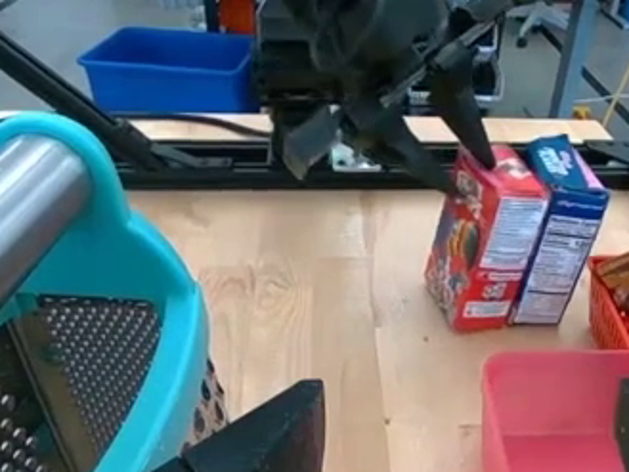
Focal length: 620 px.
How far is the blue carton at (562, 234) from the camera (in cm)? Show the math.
Physical size ≈ 13.5 cm
Opposite edges: (555, 324), (570, 143)
Size in the image = √((570 − 555)² + (324 − 143)²) = 182 px
Depth = focal length × physical size ÷ size in the image = 620 × 13.5 ÷ 182 = 46.0 cm
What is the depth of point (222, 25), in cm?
248.5
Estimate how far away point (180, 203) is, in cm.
59.5
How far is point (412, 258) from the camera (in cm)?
54.9
